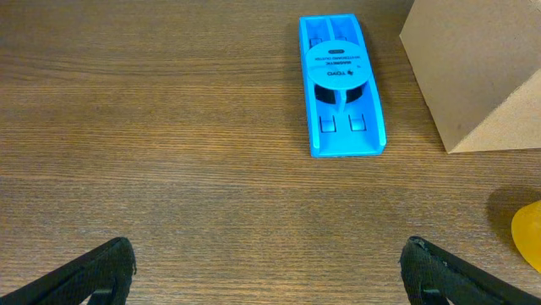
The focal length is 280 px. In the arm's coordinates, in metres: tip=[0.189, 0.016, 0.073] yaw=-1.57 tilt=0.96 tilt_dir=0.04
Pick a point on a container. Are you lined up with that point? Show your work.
Container: at (473, 76)
Going straight down, the gripper lands at: (276, 274)
Error right in the image ≈ 0.125 m
Error up in the image ≈ 0.108 m
Image right, in the arm's axes = (cos(yaw), sin(yaw)) = (cos(-1.57), sin(-1.57)) = (0.001, -1.000)
Image up, in the arm's axes = (-sin(yaw), cos(yaw)) = (1.000, 0.001)
Move = error right * image right + error up * image up = 0.125 * (0.001, -1.000) + 0.108 * (1.000, 0.001) = (0.108, -0.125) m
Target = tip + move = (0.189, 0.016) + (0.108, -0.125) = (0.297, -0.109) m
Distance to move = sqrt(0.108^2 + (-0.125)^2) = 0.165 m
Lined up (within 0.02 m)? 0.165 >= 0.02, so no
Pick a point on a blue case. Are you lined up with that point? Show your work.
Blue case: at (340, 85)
Going straight down, the gripper lands at: (276, 274)
Error right in the image ≈ 0.048 m
Error up in the image ≈ 0.127 m
Image right, in the arm's axes = (cos(yaw), sin(yaw)) = (cos(-1.57), sin(-1.57)) = (0.001, -1.000)
Image up, in the arm's axes = (-sin(yaw), cos(yaw)) = (1.000, 0.001)
Move = error right * image right + error up * image up = 0.048 * (0.001, -1.000) + 0.127 * (1.000, 0.001) = (0.127, -0.048) m
Target = tip + move = (0.189, 0.016) + (0.127, -0.048) = (0.316, -0.032) m
Distance to move = sqrt(0.127^2 + (-0.048)^2) = 0.136 m
Lined up (within 0.02 m)? 0.136 >= 0.02, so no
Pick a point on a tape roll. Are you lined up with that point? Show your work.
Tape roll: at (527, 233)
Going straight down, the gripper lands at: (276, 274)
Error right in the image ≈ 0.149 m
Error up in the image ≈ 0.021 m
Image right, in the arm's axes = (cos(yaw), sin(yaw)) = (cos(-1.57), sin(-1.57)) = (0.001, -1.000)
Image up, in the arm's axes = (-sin(yaw), cos(yaw)) = (1.000, 0.001)
Move = error right * image right + error up * image up = 0.149 * (0.001, -1.000) + 0.021 * (1.000, 0.001) = (0.021, -0.149) m
Target = tip + move = (0.189, 0.016) + (0.021, -0.149) = (0.210, -0.133) m
Distance to move = sqrt(0.021^2 + (-0.149)^2) = 0.150 m
Lined up (within 0.02 m)? 0.150 >= 0.02, so no
